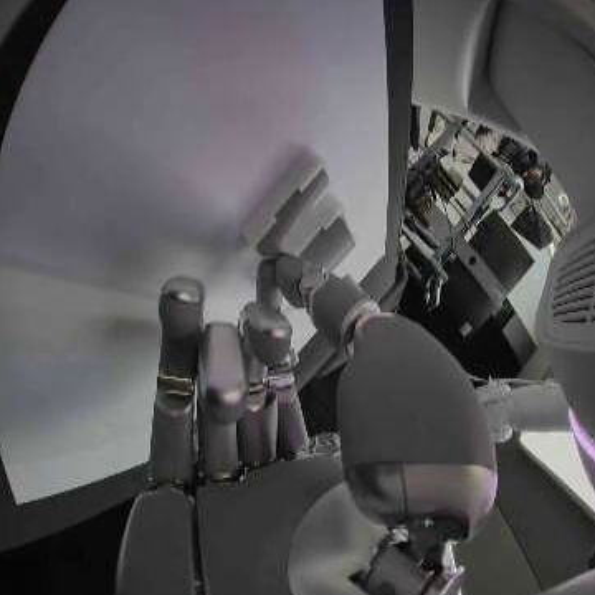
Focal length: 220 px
Operator: The surface at column 493, row 290 and the white board located at column 149, row 149: which is further from the camera?
Robot: The surface at column 493, row 290 is the more distant one.
Operator: Check whether the surface at column 141, row 182 lies at a greater depth than the surface at column 111, row 380. Return a boolean.
Robot: False
Operator: Is the surface at column 478, row 280 nearer to the point the photo was taken from than the surface at column 152, row 298? Return a boolean.
Robot: False
